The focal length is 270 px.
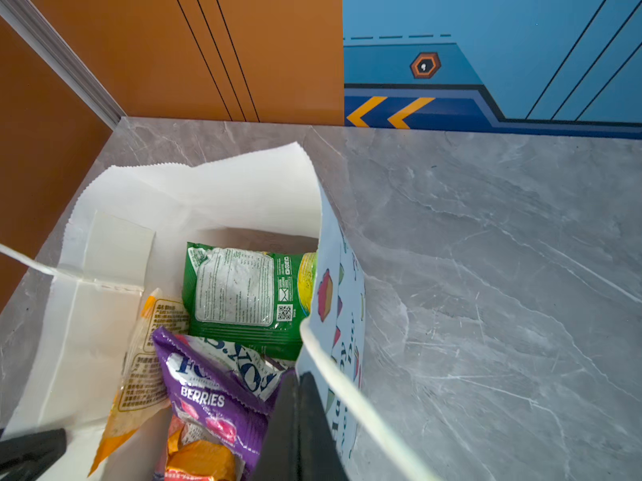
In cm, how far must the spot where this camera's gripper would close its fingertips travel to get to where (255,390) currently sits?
7.7

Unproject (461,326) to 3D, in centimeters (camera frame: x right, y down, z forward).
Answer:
(19.3, 11.1, 39.8)

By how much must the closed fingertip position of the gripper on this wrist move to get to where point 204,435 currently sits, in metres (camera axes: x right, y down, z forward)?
(-0.059, 0.058, 0.059)

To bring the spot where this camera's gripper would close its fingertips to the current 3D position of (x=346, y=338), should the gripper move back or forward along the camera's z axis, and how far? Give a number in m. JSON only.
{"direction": "forward", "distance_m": 0.081}

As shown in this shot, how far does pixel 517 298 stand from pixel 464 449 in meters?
0.198

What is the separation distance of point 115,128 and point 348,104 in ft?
1.931

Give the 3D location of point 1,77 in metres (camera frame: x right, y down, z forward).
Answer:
(-0.612, -0.293, 0.457)

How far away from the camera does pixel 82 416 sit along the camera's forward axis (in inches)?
5.60

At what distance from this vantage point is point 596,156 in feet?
1.588

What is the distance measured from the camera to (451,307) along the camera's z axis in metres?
0.409

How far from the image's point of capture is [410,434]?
1.160 feet

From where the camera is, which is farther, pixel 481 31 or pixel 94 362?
pixel 481 31

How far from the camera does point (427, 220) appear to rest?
466 millimetres

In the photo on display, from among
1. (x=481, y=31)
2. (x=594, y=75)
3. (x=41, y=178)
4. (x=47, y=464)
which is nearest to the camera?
(x=47, y=464)

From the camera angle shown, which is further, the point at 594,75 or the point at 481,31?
the point at 594,75

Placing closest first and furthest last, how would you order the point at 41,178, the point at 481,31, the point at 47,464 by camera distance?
the point at 47,464 → the point at 481,31 → the point at 41,178

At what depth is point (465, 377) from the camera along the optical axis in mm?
374

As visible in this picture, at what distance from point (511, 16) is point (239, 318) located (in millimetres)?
501

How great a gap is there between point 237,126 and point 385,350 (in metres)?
0.524

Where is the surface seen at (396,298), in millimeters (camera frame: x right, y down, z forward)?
(110, 81, 420)

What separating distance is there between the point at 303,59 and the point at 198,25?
7.67 inches

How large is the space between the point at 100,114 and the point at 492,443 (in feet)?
3.220

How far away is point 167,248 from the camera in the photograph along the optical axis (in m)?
0.194

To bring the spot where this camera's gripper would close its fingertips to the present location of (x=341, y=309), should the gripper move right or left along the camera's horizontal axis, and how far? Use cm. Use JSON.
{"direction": "right", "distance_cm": 2.1}

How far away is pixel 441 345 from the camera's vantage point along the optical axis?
39.0 cm

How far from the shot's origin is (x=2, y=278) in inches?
19.56

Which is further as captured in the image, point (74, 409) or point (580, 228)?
point (580, 228)
